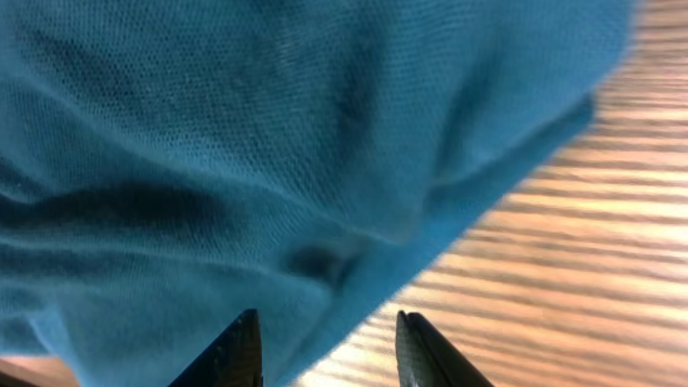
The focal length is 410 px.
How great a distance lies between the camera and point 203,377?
6.3 cm

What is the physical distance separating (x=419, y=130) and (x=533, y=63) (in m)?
0.032

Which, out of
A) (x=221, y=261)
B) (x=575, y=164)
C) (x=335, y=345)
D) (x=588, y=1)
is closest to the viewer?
(x=588, y=1)

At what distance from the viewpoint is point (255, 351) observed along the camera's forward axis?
8.5cm

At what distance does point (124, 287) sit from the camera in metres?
0.152

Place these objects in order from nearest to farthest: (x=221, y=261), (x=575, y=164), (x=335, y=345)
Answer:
(x=575, y=164)
(x=221, y=261)
(x=335, y=345)

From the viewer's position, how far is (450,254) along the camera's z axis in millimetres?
139

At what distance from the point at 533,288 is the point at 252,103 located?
0.104 meters

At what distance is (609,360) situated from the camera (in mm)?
133

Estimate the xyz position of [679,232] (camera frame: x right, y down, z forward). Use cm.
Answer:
(9.0, 1.0, 10.9)

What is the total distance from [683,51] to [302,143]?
93mm

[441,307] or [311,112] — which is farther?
[441,307]

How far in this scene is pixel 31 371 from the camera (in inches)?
12.42

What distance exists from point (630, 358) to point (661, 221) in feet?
0.163

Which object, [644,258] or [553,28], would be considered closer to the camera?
[553,28]

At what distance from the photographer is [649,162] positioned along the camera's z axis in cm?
10.5

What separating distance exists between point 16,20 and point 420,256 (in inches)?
5.50

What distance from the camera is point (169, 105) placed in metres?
0.111

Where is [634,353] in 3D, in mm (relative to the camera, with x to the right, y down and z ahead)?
(91, 50, 129)

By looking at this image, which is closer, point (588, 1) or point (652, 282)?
point (588, 1)

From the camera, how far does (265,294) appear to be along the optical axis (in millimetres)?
149

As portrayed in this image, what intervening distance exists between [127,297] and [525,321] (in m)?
0.144

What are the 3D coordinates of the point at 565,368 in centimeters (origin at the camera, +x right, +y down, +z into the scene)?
(7.6, 6.0, 14.1)
